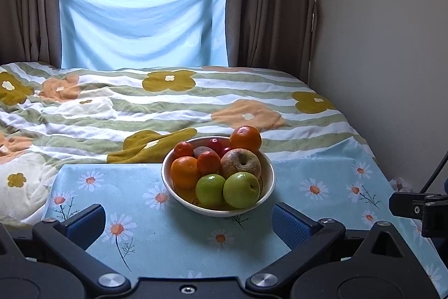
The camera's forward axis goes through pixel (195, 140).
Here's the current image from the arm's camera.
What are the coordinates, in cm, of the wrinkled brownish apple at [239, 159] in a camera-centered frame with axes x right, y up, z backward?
8.5, -2.0, -42.4
